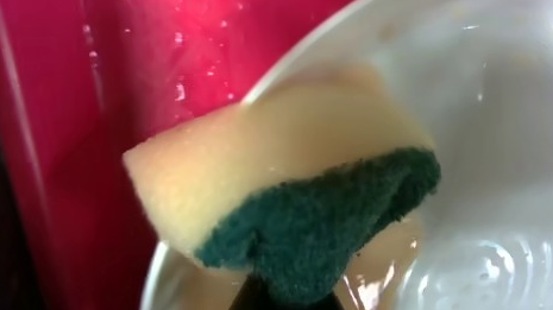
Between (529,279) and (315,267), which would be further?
(529,279)

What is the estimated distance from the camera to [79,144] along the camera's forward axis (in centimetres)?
7.9

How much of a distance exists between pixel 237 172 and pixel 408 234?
0.184 ft

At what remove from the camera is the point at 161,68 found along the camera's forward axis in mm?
84

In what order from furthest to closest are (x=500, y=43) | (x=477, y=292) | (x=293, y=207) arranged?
(x=477, y=292), (x=500, y=43), (x=293, y=207)

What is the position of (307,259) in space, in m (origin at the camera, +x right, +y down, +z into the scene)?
(0.006, 0.020, 0.073)

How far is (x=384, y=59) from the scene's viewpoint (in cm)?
8.8

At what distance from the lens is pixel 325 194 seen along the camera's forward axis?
72mm

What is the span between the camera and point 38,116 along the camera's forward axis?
7.2cm

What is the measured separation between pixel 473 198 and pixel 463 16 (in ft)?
0.16

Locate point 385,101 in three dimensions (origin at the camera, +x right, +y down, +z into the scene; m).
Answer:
(0.026, -0.013, 0.089)

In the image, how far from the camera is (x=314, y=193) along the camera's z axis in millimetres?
72

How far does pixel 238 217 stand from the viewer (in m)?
0.07

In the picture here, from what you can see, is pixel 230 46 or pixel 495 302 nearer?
pixel 230 46

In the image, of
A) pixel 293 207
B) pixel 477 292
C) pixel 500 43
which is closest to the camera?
pixel 293 207

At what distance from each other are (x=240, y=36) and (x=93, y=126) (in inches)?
1.45

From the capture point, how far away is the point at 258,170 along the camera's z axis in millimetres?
72

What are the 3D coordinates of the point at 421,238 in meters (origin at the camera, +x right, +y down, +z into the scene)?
(0.040, 0.023, 0.104)

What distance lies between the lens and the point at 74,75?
0.08 metres

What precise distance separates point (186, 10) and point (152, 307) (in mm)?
65

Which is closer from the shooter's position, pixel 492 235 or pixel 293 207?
pixel 293 207

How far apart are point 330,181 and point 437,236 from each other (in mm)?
51

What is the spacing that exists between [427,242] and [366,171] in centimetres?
4.4
